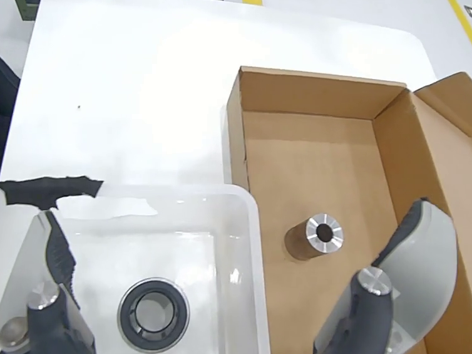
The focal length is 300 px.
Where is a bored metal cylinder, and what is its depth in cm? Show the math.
Location: (320, 235)
Opposite edges: (288, 251), (340, 225)
Size in pixels = √((340 − 288)² + (251 − 225)²) = 58 px
Physical size ≈ 5.9 cm
Distance = focal length × physical size / size in pixels = 300 × 5.9 / 58 = 30.5 cm
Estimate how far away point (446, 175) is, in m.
0.320
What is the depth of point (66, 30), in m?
0.369
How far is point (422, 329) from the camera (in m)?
0.085
